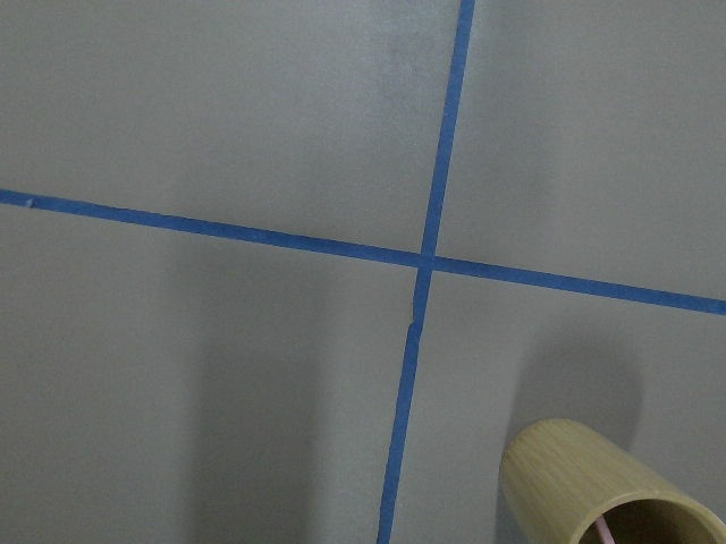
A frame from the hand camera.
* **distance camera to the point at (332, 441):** 37 cm
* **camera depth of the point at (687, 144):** 37 cm
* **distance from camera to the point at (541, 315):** 37 cm
